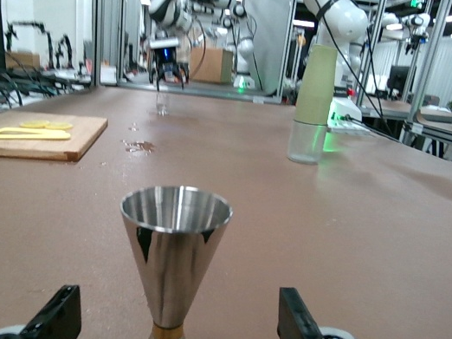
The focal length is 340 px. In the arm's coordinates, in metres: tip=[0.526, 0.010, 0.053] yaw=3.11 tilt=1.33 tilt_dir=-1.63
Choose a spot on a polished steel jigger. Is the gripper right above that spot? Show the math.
Polished steel jigger: at (190, 214)
Spot straight below the gripper: (181, 292)
Error right in the picture ≈ 0.002 m
Error up in the picture ≈ 0.003 m
Picture right, in the arm's axes = (cos(yaw), sin(yaw)) = (cos(3.11), sin(3.11)) = (-1.000, 0.032)
Picture up, in the arm's axes = (-sin(yaw), cos(yaw)) = (-0.032, -1.000)
Move = error right × picture right + error up × picture up = 0.002 × (-1.000, 0.032) + 0.003 × (-0.032, -1.000) = (-0.002, -0.003) m
Target = tip + move = (0.526, 0.010) + (-0.002, -0.003) = (0.524, 0.007) m
Distance to move = √((-0.002)² + (-0.003)²) = 0.004 m
Lined up (within 0.02 m)? 0.004 < 0.02, so yes
